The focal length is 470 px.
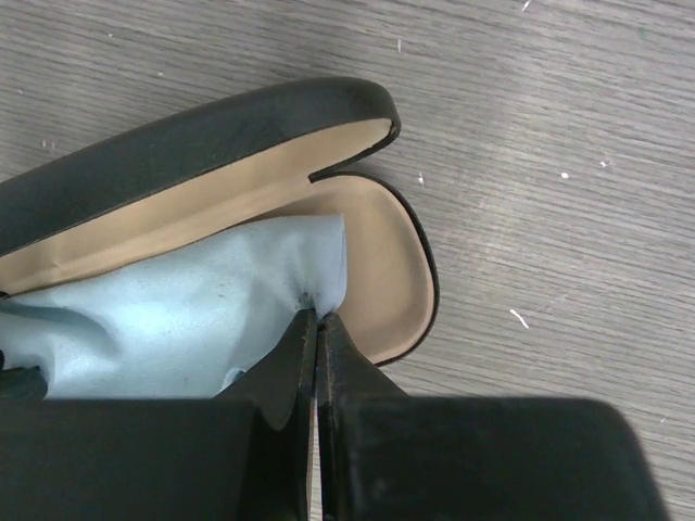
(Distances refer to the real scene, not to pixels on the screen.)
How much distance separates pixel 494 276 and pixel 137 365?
0.13 metres

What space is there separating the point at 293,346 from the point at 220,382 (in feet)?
0.21

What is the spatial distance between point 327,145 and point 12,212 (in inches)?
3.07

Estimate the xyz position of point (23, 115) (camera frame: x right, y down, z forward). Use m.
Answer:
(-0.104, -0.047, 0.145)

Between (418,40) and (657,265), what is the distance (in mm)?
108

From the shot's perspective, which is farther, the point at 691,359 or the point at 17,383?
the point at 691,359

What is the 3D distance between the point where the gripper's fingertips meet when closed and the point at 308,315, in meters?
0.01

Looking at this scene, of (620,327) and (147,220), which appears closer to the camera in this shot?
(147,220)

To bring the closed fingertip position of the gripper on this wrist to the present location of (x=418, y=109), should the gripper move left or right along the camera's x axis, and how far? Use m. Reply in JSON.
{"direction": "right", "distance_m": 0.032}

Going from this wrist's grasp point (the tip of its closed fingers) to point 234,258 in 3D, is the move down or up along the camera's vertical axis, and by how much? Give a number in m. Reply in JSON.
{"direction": "up", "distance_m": 0.020}

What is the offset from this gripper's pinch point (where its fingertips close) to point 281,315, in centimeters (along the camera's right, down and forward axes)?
(-1.2, -0.2, 0.7)

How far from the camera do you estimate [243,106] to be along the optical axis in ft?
0.31

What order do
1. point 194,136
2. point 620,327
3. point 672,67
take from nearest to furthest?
point 194,136
point 672,67
point 620,327

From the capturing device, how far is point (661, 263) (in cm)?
16.0

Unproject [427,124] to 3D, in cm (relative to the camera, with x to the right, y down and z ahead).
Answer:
(2.4, -4.2, 14.6)

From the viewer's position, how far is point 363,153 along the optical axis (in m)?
0.14

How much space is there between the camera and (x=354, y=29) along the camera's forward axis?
0.14 m

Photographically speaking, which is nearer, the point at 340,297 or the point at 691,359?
the point at 340,297

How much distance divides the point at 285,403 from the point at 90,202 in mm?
52

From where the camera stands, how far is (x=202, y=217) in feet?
0.48

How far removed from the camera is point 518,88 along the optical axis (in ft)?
0.47

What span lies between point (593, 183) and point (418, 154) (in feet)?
0.18

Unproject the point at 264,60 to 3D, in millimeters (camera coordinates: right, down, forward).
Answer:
(-25, -60, 140)

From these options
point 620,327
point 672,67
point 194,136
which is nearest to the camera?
point 194,136

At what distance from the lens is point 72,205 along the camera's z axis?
86mm

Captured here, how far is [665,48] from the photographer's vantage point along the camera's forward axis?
0.14m

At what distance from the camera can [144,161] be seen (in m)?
0.09
